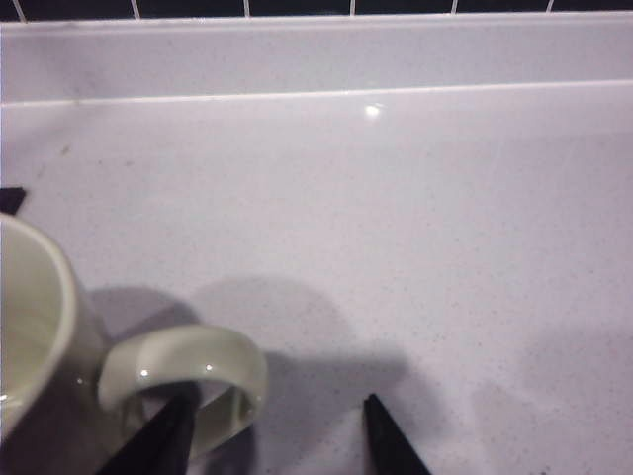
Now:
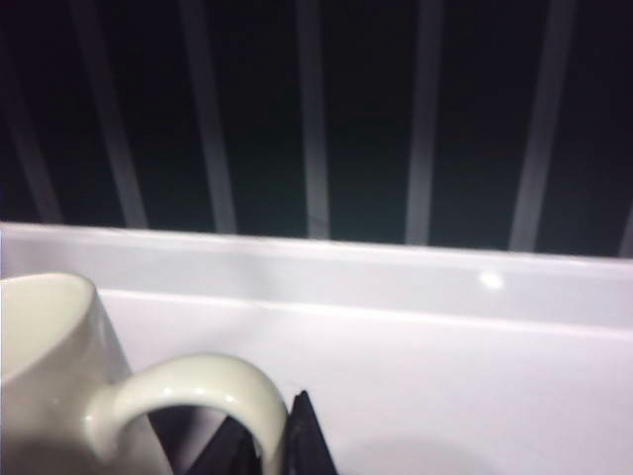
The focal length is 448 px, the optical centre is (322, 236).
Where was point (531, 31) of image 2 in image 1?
out of view
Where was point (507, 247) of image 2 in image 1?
[350, 10]
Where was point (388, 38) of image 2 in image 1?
out of view
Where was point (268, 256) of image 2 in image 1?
[87, 43]
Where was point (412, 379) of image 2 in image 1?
[262, 151]
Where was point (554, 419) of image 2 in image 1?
[389, 163]
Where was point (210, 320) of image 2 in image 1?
[35, 126]
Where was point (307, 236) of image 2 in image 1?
[130, 14]
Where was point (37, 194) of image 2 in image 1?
out of view
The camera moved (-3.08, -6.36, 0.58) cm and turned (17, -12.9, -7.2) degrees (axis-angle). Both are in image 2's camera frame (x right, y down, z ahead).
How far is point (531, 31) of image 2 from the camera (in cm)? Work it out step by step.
In image 1: out of view, so can't triangulate
Depth by eye ≈ 28.0 cm
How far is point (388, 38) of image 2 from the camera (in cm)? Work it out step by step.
In image 1: out of view, so can't triangulate
Depth by eye ≈ 29.2 cm
